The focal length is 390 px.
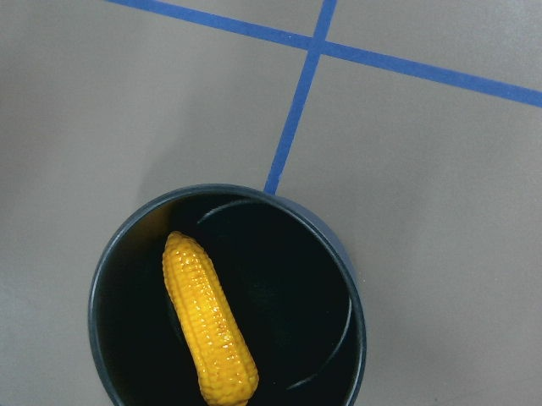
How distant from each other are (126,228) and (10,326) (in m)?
0.226

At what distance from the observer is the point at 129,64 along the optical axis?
33.3 cm

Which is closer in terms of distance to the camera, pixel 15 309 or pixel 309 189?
pixel 309 189

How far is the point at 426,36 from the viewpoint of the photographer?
0.911 feet

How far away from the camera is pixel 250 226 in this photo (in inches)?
12.06

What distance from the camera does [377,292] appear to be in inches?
11.44

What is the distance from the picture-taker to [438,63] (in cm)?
27.7

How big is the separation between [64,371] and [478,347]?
349mm

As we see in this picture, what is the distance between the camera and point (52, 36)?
351 mm

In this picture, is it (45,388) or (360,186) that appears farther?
(45,388)

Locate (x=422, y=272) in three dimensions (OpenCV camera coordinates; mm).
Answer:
(109, 52, 283)

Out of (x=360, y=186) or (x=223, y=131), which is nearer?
(x=360, y=186)

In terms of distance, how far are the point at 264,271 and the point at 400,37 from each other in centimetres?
20.1

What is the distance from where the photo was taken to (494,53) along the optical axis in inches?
10.55

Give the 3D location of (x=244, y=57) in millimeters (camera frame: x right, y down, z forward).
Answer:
(-21, -114, 310)

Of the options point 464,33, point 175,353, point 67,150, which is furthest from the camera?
point 67,150

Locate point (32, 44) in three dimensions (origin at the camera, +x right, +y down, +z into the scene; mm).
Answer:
(-218, -144, 356)

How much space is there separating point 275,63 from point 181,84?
0.080m

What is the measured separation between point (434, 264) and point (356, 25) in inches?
7.24

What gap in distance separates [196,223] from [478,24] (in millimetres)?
252

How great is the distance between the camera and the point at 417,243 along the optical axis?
28.3cm

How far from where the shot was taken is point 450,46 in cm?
27.4

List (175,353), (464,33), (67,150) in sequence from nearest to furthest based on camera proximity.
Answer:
(464,33) < (175,353) < (67,150)
